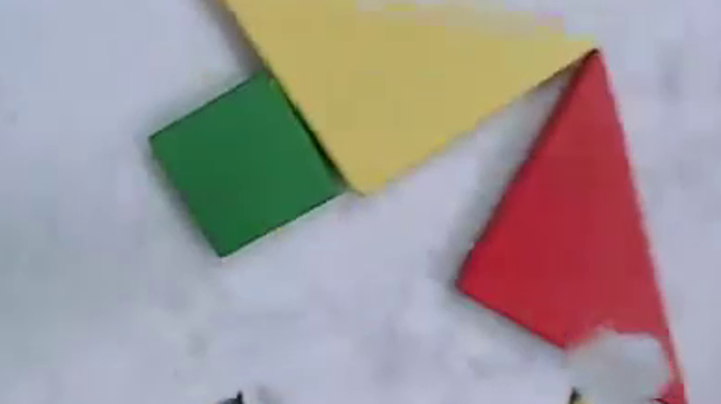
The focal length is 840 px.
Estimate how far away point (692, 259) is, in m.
0.21
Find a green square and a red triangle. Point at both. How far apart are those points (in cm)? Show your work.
Green square: pixel (244, 162), depth ≈ 20.6 cm
Red triangle: pixel (567, 231), depth ≈ 20.7 cm
Gap across the image ≈ 8.1 cm
Depth gap = 20.7 − 20.6 = 0.1 cm
Straight-line distance = √(gap across the image² + depth gap²) = √(8.1² + 0.1²) = 8.1 cm
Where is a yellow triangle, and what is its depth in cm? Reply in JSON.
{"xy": [390, 77], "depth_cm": 20.2}
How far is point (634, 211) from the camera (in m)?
0.20
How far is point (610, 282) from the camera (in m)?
0.21
